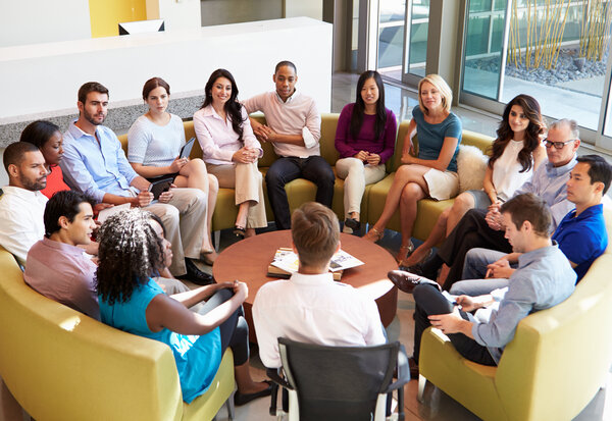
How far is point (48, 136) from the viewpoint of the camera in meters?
3.67

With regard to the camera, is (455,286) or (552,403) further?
(455,286)

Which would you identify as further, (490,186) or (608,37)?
(608,37)

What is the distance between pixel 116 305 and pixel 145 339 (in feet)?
0.62

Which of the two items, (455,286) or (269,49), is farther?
(269,49)

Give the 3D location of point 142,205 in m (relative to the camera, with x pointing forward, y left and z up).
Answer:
(4.17, 1.03, 0.03)

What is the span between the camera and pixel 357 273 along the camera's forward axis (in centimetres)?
363

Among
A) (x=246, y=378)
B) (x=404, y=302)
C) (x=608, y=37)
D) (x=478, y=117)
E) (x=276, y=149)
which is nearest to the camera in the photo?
(x=246, y=378)

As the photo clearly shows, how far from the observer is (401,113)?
7930 mm

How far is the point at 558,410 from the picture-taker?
2.76 metres

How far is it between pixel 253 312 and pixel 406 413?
1079mm

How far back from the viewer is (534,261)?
2.59 m

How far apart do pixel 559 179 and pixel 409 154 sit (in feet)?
4.35

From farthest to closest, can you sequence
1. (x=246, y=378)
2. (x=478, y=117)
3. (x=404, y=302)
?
(x=478, y=117) → (x=404, y=302) → (x=246, y=378)

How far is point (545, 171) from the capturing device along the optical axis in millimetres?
3754

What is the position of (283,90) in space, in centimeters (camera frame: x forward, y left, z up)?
(489, 17, 89)

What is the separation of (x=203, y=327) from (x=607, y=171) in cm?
199

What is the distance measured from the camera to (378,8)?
940cm

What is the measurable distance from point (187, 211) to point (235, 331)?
5.19ft

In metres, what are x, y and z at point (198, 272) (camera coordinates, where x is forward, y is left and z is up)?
(4.30, 0.70, -0.40)

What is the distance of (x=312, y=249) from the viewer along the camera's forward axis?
2309mm

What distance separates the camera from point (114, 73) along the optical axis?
584cm

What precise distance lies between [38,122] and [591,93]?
18.2 ft
